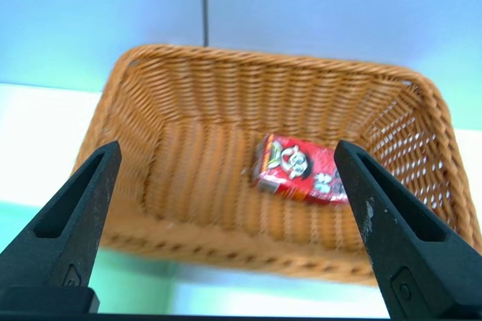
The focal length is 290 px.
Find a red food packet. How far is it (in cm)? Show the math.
Position in the image: (295, 173)
Edges: (297, 199), (308, 141)
Size in pixels = √((308 - 297)² + (199 - 141)²) = 59 px
Physical size ≈ 5.9 cm
Depth = focal length · physical size / size in pixels = 290 · 5.9 / 59 = 29.0 cm
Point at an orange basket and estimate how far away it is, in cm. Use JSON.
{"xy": [194, 100], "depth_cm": 32.6}
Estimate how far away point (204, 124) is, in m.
0.343
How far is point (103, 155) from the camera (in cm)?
10.8
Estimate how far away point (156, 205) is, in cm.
29.9
